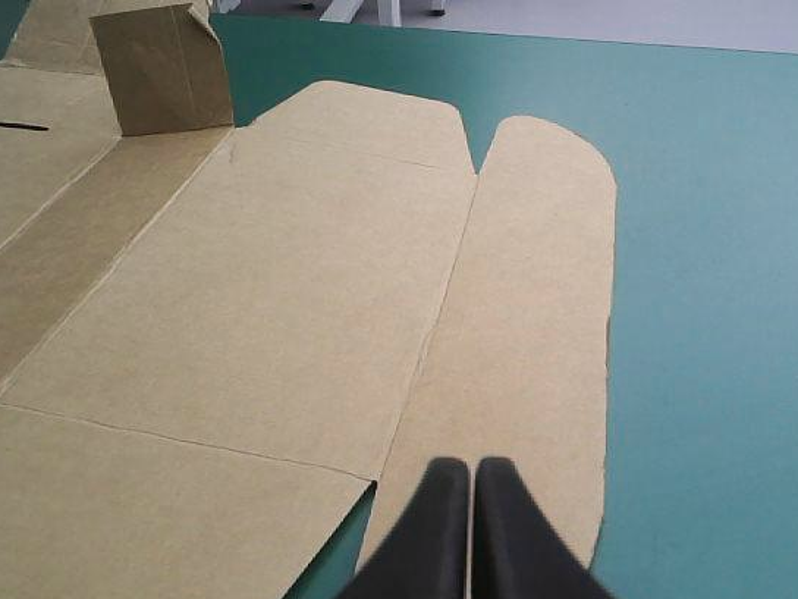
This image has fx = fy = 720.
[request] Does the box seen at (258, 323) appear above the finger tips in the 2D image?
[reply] yes
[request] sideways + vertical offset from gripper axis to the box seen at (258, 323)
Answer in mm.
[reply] left 113 mm, then down 70 mm
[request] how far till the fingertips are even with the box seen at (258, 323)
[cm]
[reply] 26.6 cm
